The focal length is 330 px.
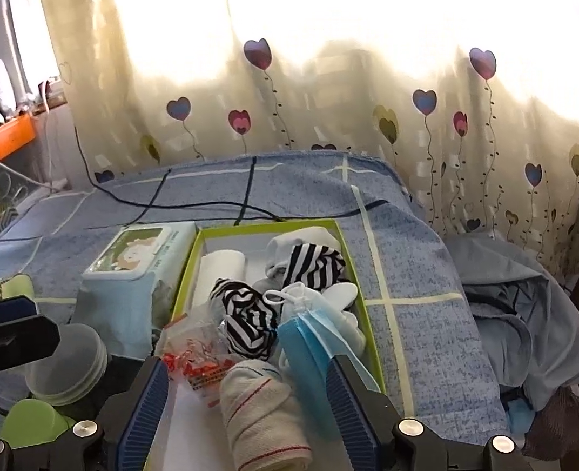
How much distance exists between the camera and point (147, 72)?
21.17 inches

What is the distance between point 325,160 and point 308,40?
8.80 inches

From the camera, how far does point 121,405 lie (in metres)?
0.07

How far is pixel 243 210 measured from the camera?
46.4cm

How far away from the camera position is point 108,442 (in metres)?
0.06

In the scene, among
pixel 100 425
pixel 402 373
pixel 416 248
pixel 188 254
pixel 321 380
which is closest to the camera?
pixel 100 425

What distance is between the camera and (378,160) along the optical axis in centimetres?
54.6

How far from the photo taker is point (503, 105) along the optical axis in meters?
0.53

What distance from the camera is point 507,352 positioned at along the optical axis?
1.667ft

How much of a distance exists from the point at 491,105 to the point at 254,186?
508 millimetres

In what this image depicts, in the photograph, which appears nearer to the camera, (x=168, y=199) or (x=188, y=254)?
(x=188, y=254)

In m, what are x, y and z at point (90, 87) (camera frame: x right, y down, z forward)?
(-0.369, -0.302, 0.515)

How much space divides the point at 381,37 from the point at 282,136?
285mm

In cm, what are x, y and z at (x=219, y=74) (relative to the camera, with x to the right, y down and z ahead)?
(-12.1, -30.7, 56.7)

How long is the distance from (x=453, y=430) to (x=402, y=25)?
24.00 inches

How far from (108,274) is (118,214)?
285 millimetres

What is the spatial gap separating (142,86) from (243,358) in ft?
1.81

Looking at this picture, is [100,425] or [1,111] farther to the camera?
[1,111]

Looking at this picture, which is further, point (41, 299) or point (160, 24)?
point (160, 24)

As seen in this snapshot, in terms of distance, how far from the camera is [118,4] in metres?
0.46

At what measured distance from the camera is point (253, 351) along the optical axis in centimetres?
23.5

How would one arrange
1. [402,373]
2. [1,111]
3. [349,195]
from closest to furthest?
[402,373]
[349,195]
[1,111]

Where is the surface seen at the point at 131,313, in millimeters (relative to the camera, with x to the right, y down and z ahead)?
(-124, 61, 236)
